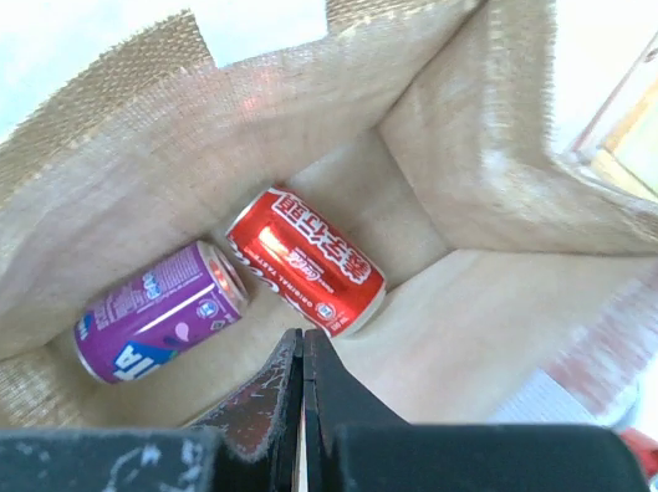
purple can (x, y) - (157, 314)
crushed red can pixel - Crushed red can not found
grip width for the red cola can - 59 mm
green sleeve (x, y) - Not visible
